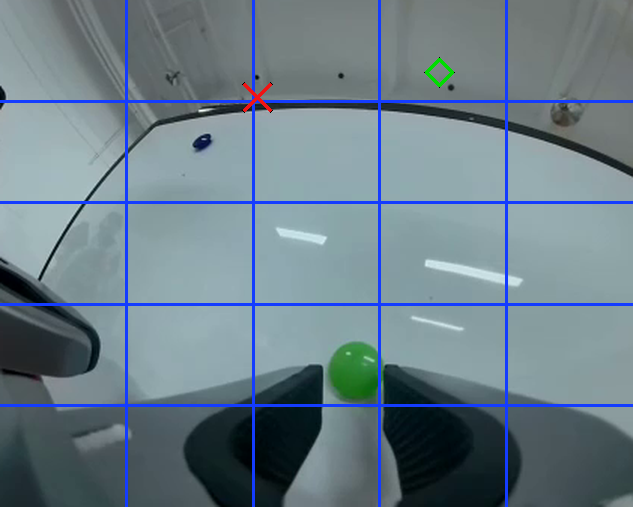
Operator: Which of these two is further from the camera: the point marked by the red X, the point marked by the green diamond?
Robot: The more distant is the point marked by the red X.
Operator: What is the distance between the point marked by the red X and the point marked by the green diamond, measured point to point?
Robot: About 85.9 inches apart.
